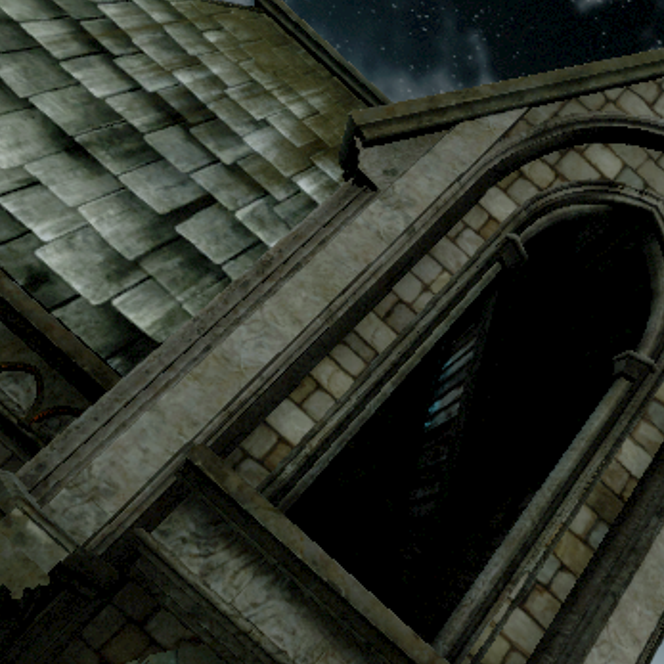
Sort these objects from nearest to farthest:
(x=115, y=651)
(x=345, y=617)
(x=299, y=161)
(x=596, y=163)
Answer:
(x=345, y=617), (x=115, y=651), (x=596, y=163), (x=299, y=161)

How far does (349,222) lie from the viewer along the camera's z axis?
17.2ft

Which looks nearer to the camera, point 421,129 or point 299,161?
point 421,129

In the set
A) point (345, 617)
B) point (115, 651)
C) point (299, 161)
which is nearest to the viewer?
point (345, 617)

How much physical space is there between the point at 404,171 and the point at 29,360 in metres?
3.56

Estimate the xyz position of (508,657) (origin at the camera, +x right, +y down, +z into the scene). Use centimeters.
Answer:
(138, 253, 451)

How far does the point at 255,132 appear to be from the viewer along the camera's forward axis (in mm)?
8416

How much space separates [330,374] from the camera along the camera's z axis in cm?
504

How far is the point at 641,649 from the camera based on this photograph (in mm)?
4424

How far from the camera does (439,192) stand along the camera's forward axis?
17.9ft

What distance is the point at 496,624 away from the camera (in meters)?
4.56

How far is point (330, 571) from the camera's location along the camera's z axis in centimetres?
438

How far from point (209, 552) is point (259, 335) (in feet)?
5.29

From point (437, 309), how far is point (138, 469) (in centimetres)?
271

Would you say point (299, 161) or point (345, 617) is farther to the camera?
point (299, 161)

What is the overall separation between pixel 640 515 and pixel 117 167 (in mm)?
6287

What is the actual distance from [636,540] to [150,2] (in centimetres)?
910

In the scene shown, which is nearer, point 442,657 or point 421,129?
point 442,657

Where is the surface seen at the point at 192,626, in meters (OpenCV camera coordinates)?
(-0.98, 2.13, 4.50)

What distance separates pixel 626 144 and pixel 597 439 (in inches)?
128

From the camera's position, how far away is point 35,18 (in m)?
7.87

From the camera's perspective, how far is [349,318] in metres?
5.14

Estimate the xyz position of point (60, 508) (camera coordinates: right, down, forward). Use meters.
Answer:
(-1.75, 1.17, 4.26)
